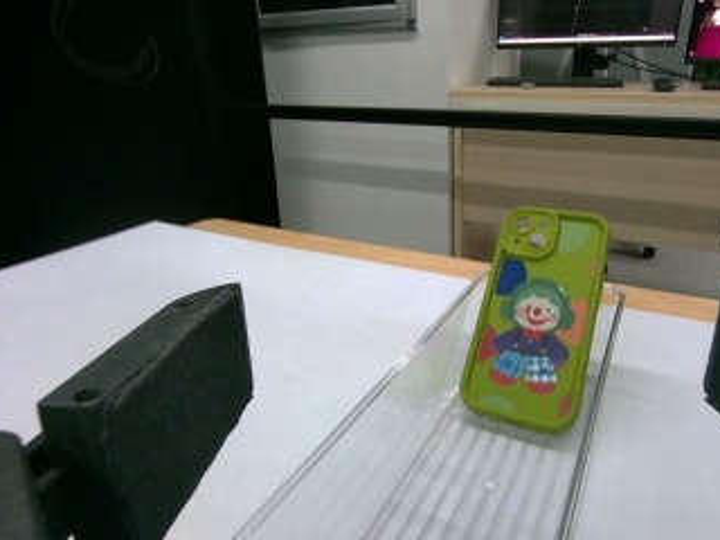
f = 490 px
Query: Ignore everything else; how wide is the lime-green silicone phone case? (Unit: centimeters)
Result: 7.5 cm.
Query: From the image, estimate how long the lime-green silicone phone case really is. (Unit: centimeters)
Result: 15.1 cm.
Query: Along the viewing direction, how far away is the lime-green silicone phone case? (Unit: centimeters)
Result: 31.8 cm.
